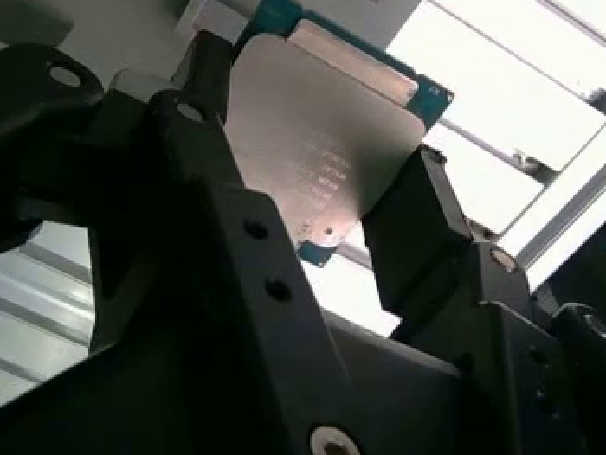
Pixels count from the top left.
The cpu at (329, 151) appears at a camera distance of 0.143m.
Measured from the camera, point (492, 111) is 0.289m away.
Given point (542, 127) and point (369, 298), the farther one from the lens is point (369, 298).
The straight-line distance between point (542, 127) and the cpu at (329, 151) is 0.182m.
The straight-line distance between point (523, 59) and point (525, 80) is 0.009m.
